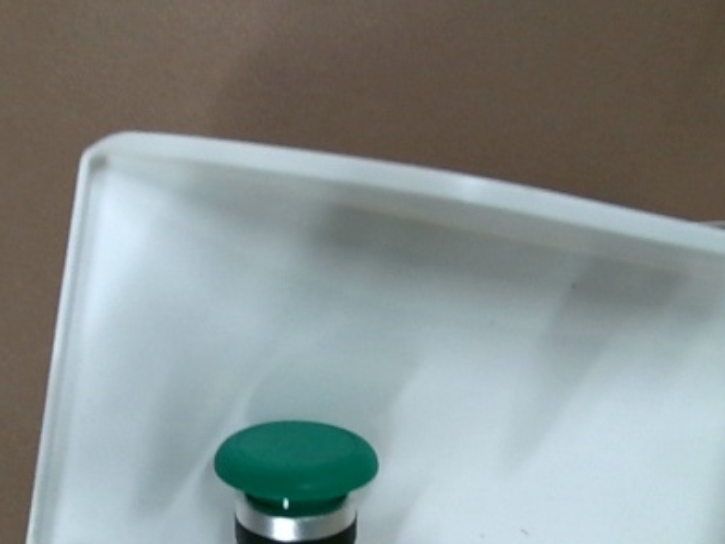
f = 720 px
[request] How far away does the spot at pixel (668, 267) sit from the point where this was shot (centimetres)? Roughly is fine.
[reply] Approx. 20 cm.
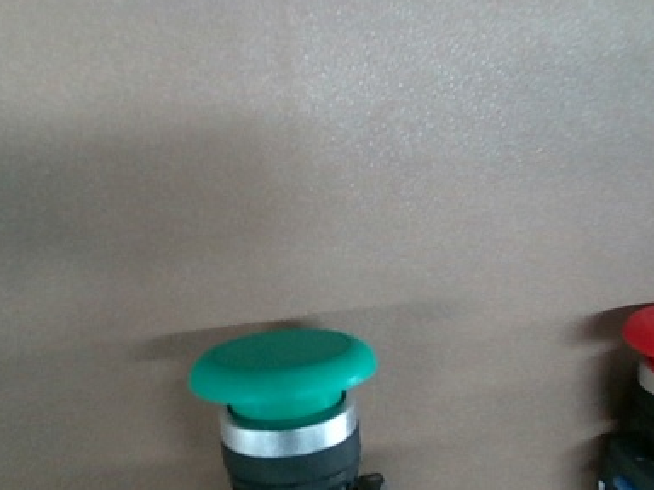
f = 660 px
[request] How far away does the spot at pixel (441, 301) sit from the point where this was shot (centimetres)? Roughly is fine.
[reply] Approx. 16 cm.
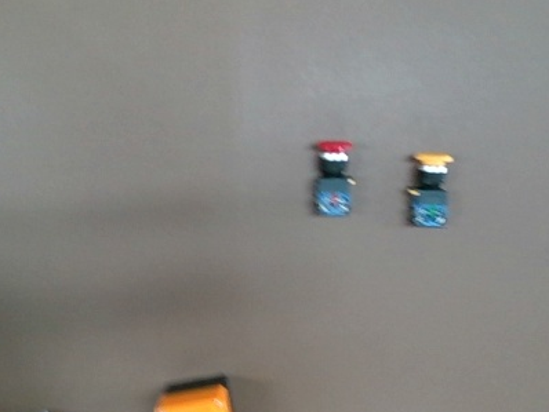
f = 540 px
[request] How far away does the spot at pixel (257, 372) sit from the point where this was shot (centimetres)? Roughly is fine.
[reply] Approx. 61 cm.
